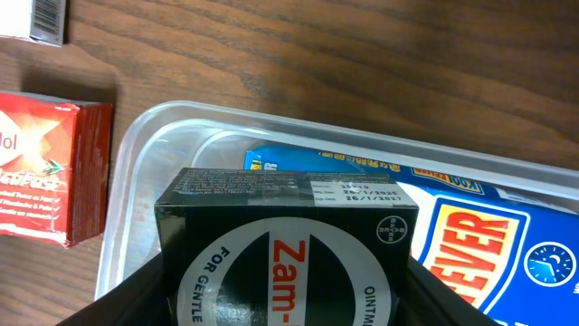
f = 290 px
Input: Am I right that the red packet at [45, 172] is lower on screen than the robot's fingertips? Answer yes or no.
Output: no
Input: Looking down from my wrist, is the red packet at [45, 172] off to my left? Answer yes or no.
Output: yes
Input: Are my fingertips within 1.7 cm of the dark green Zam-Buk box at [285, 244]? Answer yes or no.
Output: no
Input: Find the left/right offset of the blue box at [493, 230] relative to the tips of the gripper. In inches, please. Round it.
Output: right: 4 in
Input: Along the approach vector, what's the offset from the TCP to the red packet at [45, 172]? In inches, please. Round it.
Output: 3 in
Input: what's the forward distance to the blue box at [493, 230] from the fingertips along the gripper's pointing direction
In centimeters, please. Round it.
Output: 4 cm
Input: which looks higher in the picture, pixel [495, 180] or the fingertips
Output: pixel [495, 180]
